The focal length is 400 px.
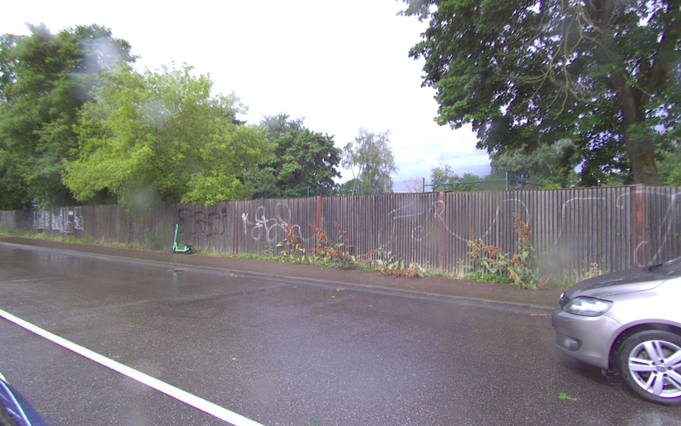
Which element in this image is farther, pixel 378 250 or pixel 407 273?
pixel 378 250

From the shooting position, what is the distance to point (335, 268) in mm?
11371

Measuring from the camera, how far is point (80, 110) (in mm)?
21689

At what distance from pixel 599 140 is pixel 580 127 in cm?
403

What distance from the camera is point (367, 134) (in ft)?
254

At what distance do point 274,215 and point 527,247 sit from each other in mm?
8033

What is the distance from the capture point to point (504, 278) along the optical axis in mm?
9073

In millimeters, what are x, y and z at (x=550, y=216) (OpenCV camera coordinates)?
(4573, 59, 8794)

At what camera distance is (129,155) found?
16.1 meters

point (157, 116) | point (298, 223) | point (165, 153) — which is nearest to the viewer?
point (298, 223)

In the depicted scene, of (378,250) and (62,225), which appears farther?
(62,225)

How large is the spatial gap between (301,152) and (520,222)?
187 feet

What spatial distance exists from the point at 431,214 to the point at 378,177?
68.6 metres

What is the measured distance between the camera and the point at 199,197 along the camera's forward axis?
15.0 meters

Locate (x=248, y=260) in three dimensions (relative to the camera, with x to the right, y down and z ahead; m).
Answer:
(-3.21, 1.58, 13.80)

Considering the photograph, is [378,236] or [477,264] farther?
[378,236]

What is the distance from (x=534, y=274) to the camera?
8802mm

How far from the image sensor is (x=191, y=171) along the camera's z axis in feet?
57.8

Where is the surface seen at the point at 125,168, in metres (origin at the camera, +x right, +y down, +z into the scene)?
(-7.75, -1.56, 14.21)

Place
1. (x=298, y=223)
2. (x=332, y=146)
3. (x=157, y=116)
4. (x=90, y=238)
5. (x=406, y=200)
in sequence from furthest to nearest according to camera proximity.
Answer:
1. (x=332, y=146)
2. (x=90, y=238)
3. (x=157, y=116)
4. (x=298, y=223)
5. (x=406, y=200)

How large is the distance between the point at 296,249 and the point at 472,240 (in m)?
5.63

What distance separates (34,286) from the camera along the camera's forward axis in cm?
895

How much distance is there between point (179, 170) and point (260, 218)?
190 inches
